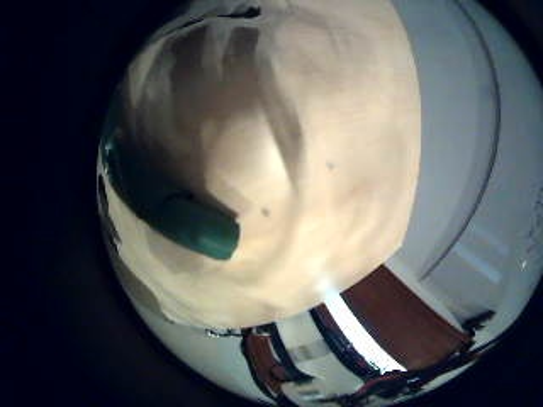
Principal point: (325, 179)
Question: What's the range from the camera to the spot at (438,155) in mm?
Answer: Approximately 468 millimetres.

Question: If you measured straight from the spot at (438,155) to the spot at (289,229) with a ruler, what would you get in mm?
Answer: Approximately 688 millimetres.

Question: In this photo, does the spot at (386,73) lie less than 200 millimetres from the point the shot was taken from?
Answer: Yes.

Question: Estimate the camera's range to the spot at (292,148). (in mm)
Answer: Approximately 79 millimetres.

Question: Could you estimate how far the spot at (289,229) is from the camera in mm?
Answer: Approximately 101 millimetres.

